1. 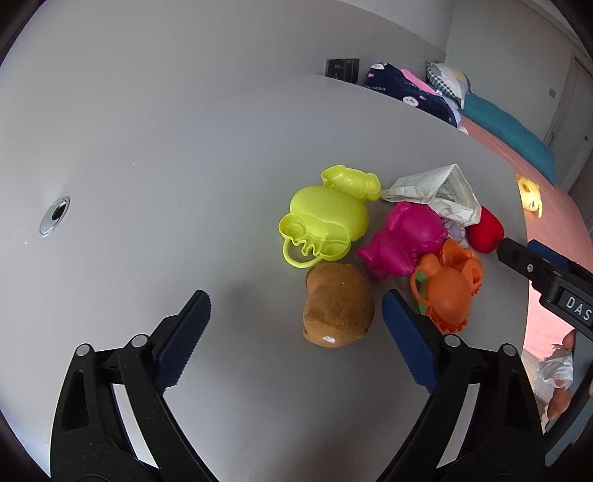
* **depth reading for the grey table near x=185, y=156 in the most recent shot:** 21.9 cm
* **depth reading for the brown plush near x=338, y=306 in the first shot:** 9.9 cm
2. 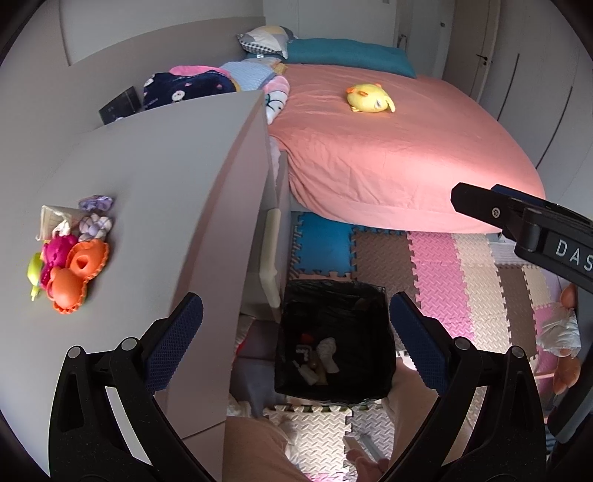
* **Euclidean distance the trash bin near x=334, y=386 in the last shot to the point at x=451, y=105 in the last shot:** 168.1 cm
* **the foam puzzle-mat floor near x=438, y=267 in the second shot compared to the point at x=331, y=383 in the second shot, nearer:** The point at x=331, y=383 in the second shot
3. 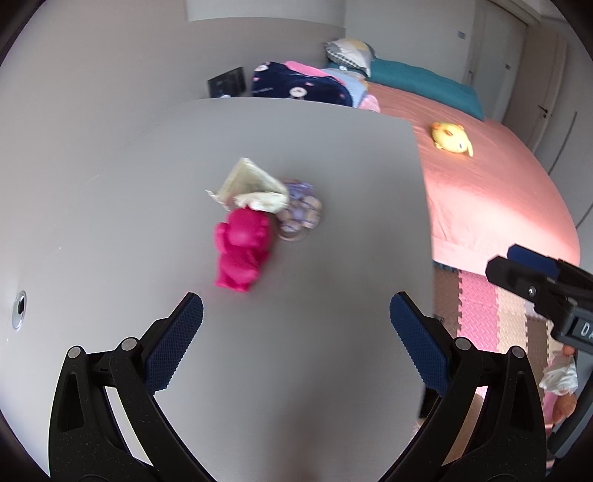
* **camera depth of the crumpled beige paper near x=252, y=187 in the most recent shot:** 15.1 cm
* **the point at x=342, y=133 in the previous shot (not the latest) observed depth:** 76.6 cm
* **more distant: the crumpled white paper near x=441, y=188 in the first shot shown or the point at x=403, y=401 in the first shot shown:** The crumpled white paper near x=441, y=188 in the first shot shown
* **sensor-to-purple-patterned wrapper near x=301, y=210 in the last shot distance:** 19.3 cm
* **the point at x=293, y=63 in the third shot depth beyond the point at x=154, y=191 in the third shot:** 34.2 cm
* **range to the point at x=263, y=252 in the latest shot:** 17.4 cm
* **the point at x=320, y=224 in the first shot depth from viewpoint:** 13.6 cm
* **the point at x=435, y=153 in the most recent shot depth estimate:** 81.8 cm
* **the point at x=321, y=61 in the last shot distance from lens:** 132.2 cm
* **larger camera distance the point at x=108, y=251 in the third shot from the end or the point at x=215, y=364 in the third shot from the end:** The point at x=108, y=251 in the third shot from the end
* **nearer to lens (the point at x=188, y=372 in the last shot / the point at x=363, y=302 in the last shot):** The point at x=188, y=372 in the last shot
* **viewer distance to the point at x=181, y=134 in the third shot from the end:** 25.1 cm
